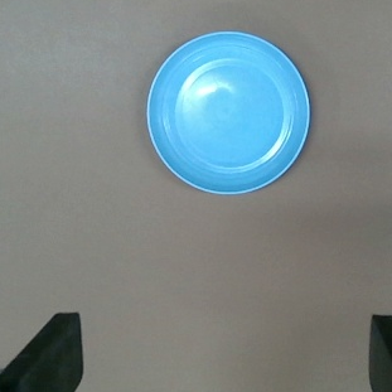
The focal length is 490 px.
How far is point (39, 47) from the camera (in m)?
0.61
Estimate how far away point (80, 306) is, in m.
0.65
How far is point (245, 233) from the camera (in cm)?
64.6
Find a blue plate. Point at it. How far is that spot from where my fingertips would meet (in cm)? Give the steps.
Where the fingertips would meet: pixel (225, 342), depth ≈ 16.4 cm
Blue plate: pixel (229, 113), depth ≈ 62.1 cm
Ahead = object depth − fingertip depth = 62.1 − 16.4 = 45.7 cm
Right of the fingertips ≈ -2.3 cm
Down from the fingertips ≈ -11.8 cm
Total distance = √(ahead² + right² + down²) = √(45.7² + (-2.3)² + (-11.8)²) = 47.3 cm
